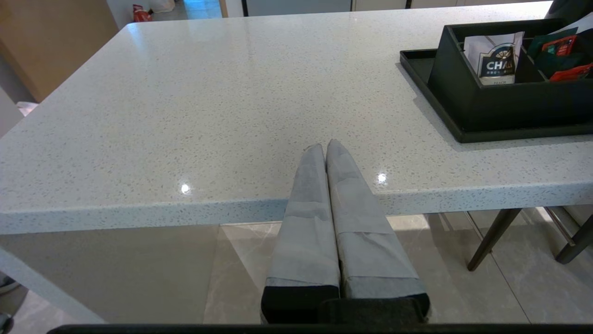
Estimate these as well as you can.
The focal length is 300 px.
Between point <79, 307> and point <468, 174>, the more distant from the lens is point <79, 307>.
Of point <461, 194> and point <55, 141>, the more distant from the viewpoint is point <55, 141>.
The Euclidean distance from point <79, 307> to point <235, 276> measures 756 mm.
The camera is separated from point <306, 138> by 386 mm.
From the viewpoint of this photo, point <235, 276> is 1206 mm away.
